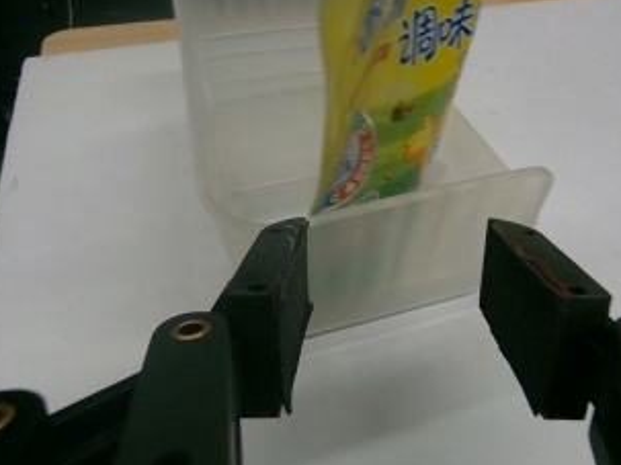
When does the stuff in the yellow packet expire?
Can't tell from the photo.

What's the distance from my viewpoint to the surface at x=417, y=441? Reply in plain English.
The camera is separated from the surface at x=417, y=441 by 0.180 m.

Looking at this photo, is the pouch at x=386, y=107 or the surface at x=187, y=166 farther from where the picture was taken? Reply in plain English.
Between the pouch at x=386, y=107 and the surface at x=187, y=166, the one lying at greater depth is the surface at x=187, y=166.

dist the pouch at x=386, y=107 to the surface at x=417, y=441? Reply in plain English.
Measured point to point, the pouch at x=386, y=107 and the surface at x=417, y=441 are 0.137 m apart.

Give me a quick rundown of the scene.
A translucent plastic bin sits on a white surface with a yellow and green packet standing in it. Two dark gripper fingers reach in from the bottom of the frame, open and with nothing between them. The top left corner of the view is dark.

Depth reading at the surface at x=470, y=183? Reply in plain English.
In this image, the depth of the surface at x=470, y=183 is roughly 0.156 m.

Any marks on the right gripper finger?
Yes, there's a reddish streak along its top face.

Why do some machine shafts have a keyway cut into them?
It holds a key that locks the shaft to a gear or pulley so they turn together without slipping.

